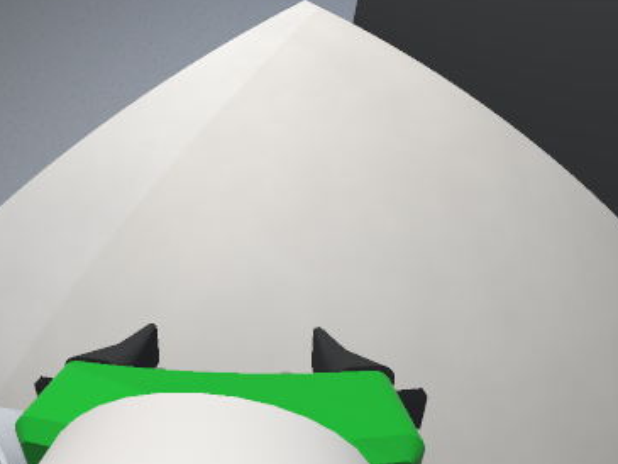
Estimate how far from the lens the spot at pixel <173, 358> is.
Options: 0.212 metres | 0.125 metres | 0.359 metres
0.212 metres
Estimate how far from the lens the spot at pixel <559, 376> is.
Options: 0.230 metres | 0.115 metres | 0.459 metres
0.230 metres
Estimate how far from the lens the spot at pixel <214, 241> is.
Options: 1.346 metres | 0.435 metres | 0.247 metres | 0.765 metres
0.247 metres
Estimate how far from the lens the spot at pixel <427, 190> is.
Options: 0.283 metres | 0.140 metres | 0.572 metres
0.283 metres
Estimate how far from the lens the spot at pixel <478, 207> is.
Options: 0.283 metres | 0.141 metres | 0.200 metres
0.283 metres
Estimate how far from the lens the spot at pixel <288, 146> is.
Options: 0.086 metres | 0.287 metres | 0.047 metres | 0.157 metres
0.287 metres
